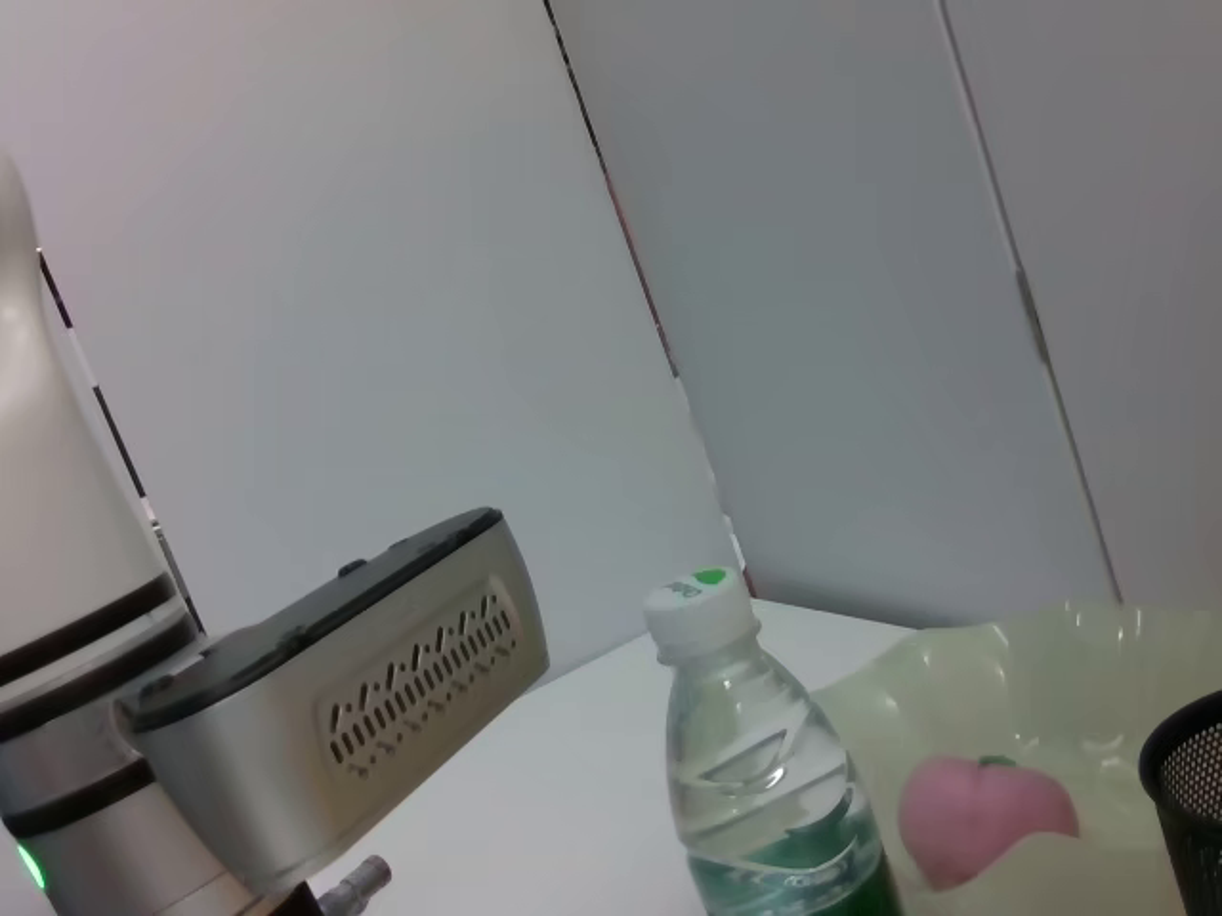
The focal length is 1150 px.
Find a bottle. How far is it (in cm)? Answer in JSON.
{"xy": [778, 831], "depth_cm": 34.3}
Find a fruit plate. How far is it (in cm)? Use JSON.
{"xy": [1062, 691], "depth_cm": 54.1}
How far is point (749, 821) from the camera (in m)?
0.345
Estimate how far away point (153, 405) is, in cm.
79.2
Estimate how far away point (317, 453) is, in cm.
83.4
